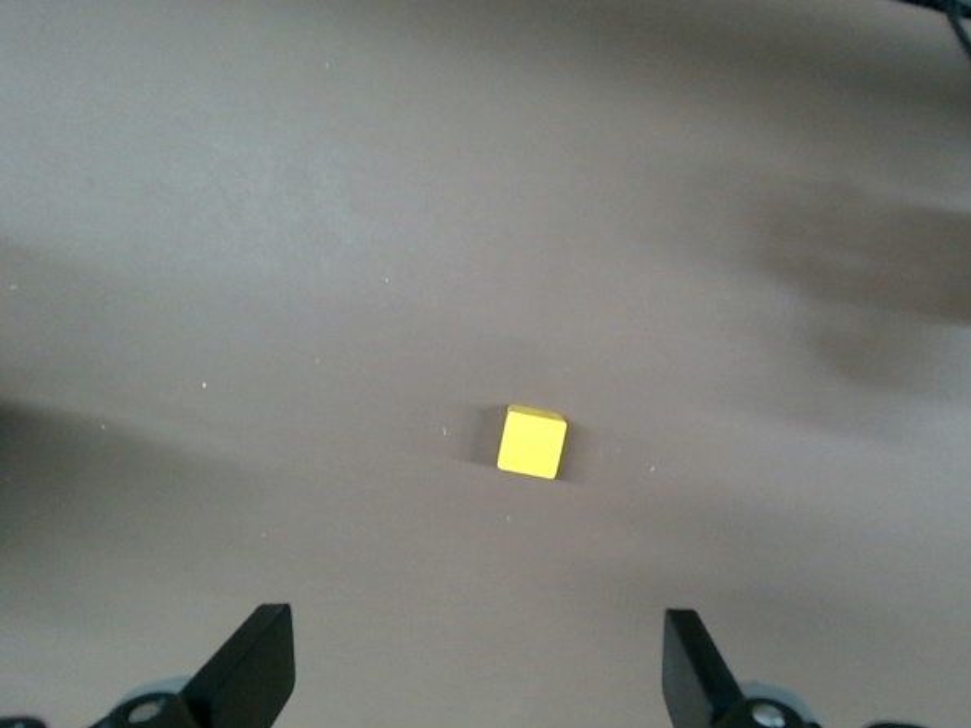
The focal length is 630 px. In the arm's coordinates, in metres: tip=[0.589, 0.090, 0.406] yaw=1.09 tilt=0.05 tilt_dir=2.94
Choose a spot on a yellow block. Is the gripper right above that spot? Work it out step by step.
Yellow block: pixel (534, 433)
Where the gripper would land: (514, 435)
Offset right in the image ~ 0.016 m
Offset up in the image ~ 0.002 m
Image right, in the arm's axes = (cos(yaw), sin(yaw)) = (cos(1.09), sin(1.09)) = (0.462, 0.887)
Image up, in the arm's axes = (-sin(yaw), cos(yaw)) = (-0.887, 0.462)
Move = offset right * image right + offset up * image up = 0.016 * (0.462, 0.887) + 0.002 * (-0.887, 0.462) = (0.006, 0.015) m
Target = tip + move = (0.589, 0.090) + (0.006, 0.015) = (0.595, 0.105) m
Length of the move = sqrt(0.006**2 + 0.015**2) = 0.016 m
Lined up (within 0.02 m)? 0.016 < 0.02, so yes
